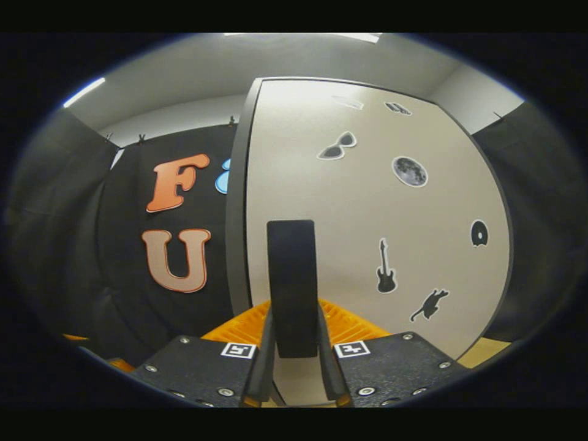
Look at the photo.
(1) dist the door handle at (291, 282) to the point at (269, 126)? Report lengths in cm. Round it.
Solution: 21
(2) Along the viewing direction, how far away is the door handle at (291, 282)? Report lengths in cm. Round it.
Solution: 12
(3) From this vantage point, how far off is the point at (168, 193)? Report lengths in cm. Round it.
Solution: 68
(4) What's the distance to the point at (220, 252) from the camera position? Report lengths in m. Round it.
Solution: 0.68
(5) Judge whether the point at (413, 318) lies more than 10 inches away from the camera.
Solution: No
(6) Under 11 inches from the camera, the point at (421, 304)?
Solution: Yes
